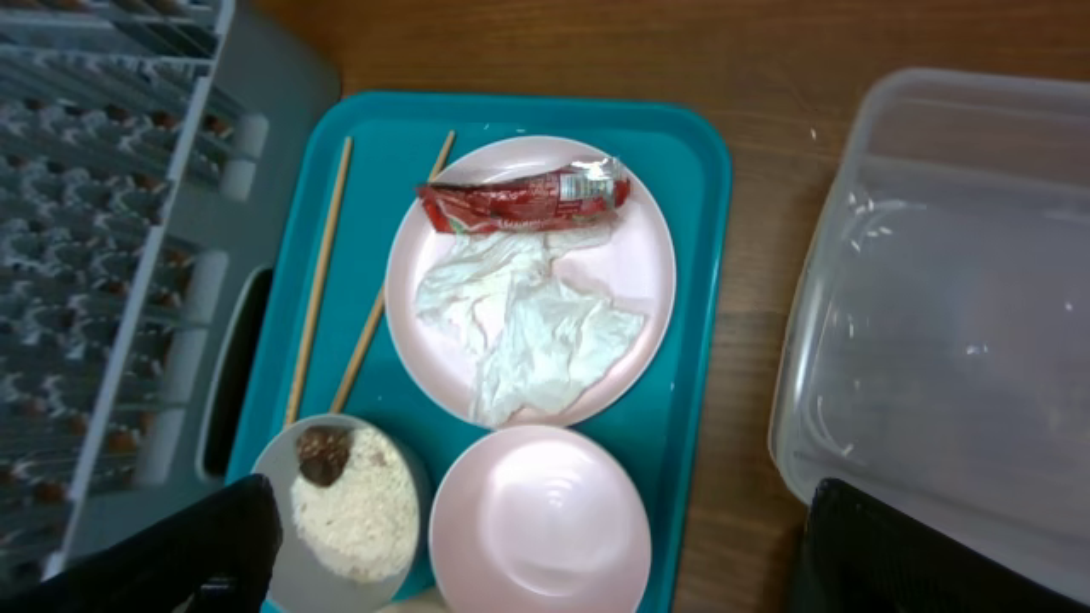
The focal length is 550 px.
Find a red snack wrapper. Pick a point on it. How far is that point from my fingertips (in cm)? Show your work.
Where the fingertips would meet: pixel (539, 507), depth ≈ 9.5 cm
Red snack wrapper: pixel (573, 196), depth ≈ 32.4 cm
Ahead = object depth - fingertip depth = 32.4 - 9.5 = 22.9 cm
Right of the fingertips ≈ 2.0 cm
Down from the fingertips ≈ -9.8 cm
Straight-line distance = √(ahead² + right² + down²) = √(22.9² + 2.0² + (-9.8)²) = 25.0 cm
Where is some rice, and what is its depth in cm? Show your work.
Position in the image: (358, 516)
Edges: (337, 480), (406, 566)
Size in pixels = √((406 - 337)² + (566 - 480)²) = 110 px
True size ≈ 7.0 cm
Depth = focal length · true size / size in pixels = 550 · 7.0 / 110 = 35.0 cm
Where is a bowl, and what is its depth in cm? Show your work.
Position in the image: (539, 533)
Edges: (431, 519), (646, 519)
Size in pixels = 646 - 431 = 215 px
True size ≈ 11.6 cm
Depth = focal length · true size / size in pixels = 550 · 11.6 / 215 = 29.7 cm
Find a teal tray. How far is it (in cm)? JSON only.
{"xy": [665, 142], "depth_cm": 34.9}
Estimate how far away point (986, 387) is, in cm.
28.3
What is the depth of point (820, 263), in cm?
22.3
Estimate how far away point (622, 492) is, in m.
0.296
